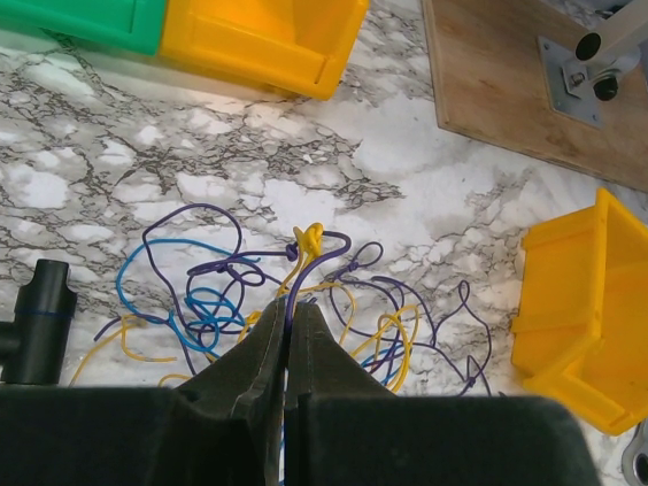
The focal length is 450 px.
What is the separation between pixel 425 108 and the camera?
0.421 metres

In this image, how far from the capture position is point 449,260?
0.384m

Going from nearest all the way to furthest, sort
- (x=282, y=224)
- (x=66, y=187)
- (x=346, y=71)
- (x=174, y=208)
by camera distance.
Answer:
(x=66, y=187)
(x=174, y=208)
(x=282, y=224)
(x=346, y=71)

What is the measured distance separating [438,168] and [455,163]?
25 millimetres

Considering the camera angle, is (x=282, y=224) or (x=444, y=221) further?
(x=444, y=221)

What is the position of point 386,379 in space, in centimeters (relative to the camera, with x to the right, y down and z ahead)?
(4.4, 9.7, 31.8)

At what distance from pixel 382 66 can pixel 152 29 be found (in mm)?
215

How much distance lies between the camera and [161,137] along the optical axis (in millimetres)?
280

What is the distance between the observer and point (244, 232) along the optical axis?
0.292 m

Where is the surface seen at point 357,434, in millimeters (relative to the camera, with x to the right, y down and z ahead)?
(2, 13, 31)

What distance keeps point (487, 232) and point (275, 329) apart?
1.140ft

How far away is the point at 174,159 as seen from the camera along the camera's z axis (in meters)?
0.280

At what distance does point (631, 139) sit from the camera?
60.6 cm

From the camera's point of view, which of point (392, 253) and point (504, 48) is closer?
point (392, 253)

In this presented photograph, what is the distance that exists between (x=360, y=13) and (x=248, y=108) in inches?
3.81

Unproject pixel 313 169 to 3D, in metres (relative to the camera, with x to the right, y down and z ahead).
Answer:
(-0.008, -0.054, 0.334)

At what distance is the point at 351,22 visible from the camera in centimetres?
29.6

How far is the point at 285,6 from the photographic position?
1.182 ft

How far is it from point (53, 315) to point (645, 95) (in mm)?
798

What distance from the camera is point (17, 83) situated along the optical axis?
24.5 cm

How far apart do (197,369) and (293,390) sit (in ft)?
0.642

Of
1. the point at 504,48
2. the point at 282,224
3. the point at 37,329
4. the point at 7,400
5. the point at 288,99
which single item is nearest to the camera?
the point at 7,400

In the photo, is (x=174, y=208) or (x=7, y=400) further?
(x=174, y=208)
